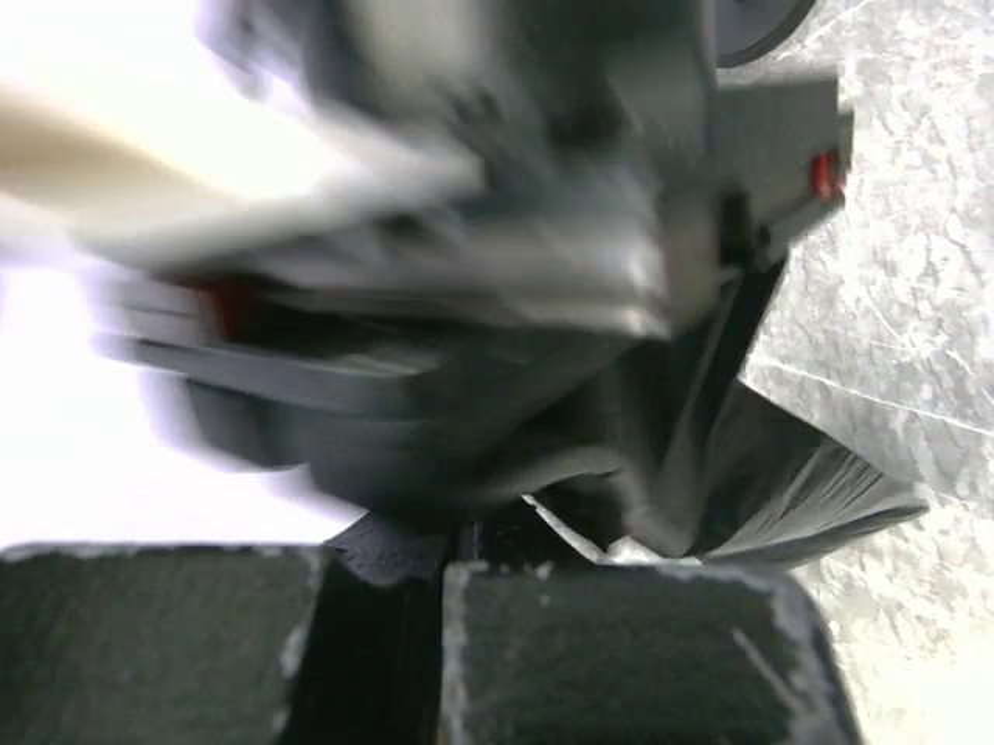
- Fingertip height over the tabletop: 13 inches
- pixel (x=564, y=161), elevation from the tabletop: 16 inches
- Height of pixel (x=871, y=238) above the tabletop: 0 inches
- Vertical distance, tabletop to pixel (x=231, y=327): 16 inches
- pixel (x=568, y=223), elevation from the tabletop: 16 inches
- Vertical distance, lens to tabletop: 17 inches
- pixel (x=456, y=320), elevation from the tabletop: 15 inches
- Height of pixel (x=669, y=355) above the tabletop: 13 inches
